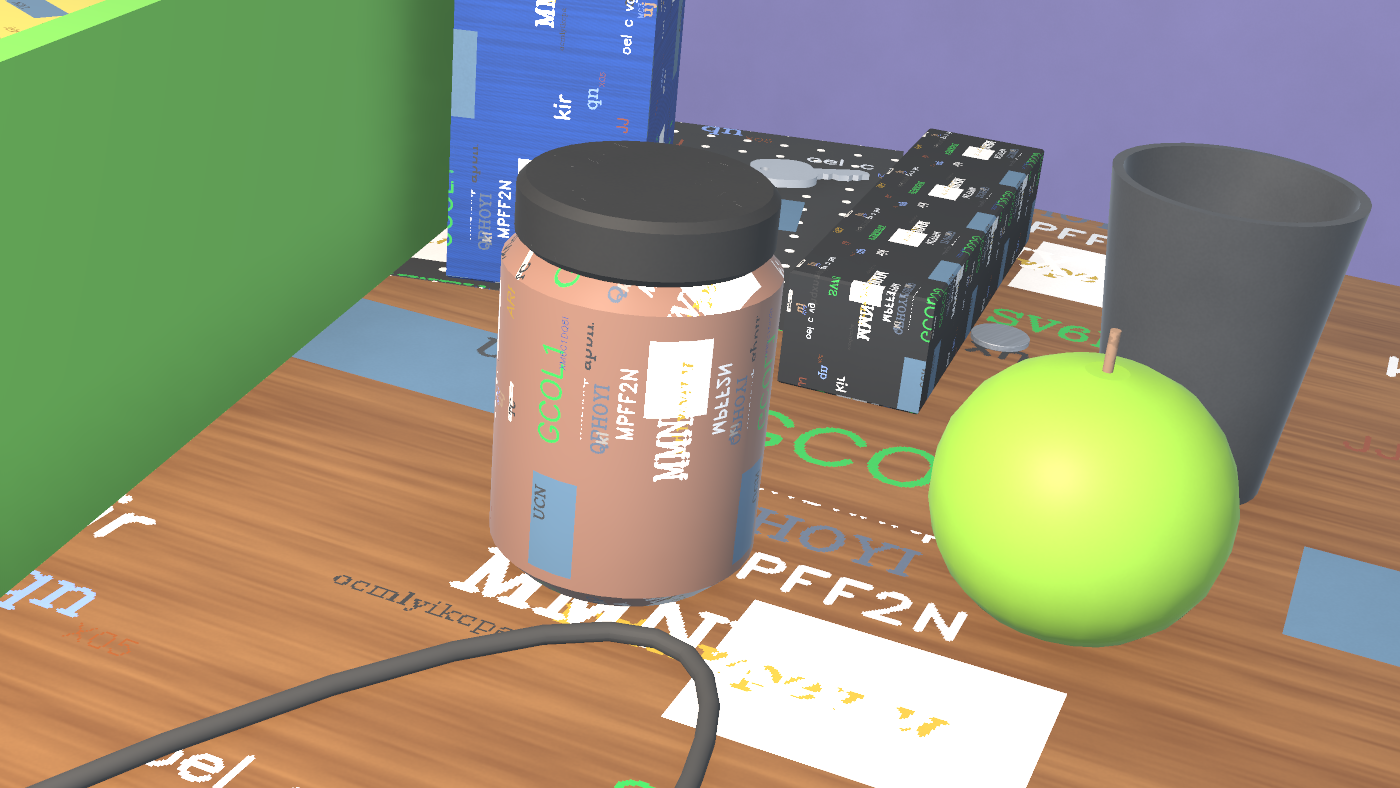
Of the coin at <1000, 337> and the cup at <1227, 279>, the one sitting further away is the coin.
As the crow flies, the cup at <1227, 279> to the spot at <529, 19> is 0.231 metres.
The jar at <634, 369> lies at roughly 0.393 metres from the camera.
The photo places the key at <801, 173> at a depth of 0.726 metres.
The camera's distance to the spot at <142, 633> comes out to 0.399 metres.
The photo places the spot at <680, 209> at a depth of 0.392 metres.
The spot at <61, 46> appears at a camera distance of 0.389 metres.
